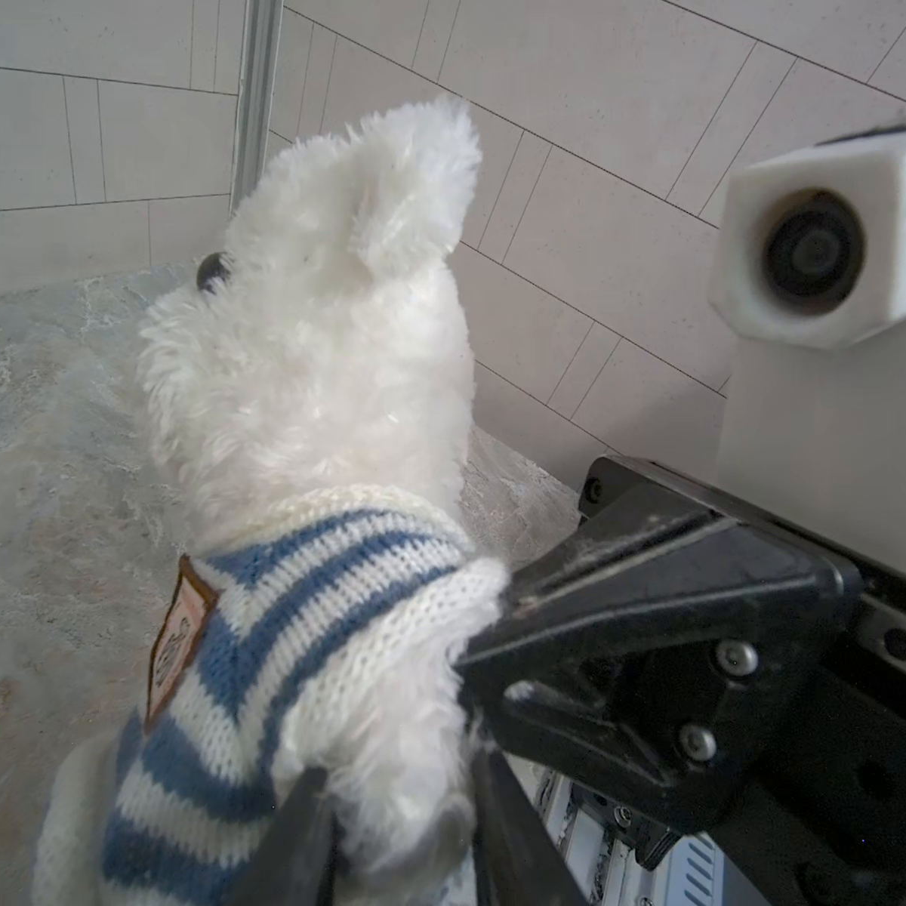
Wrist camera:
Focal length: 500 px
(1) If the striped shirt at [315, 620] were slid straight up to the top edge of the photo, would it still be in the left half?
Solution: yes
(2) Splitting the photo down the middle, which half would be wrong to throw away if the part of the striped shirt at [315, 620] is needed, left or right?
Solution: left
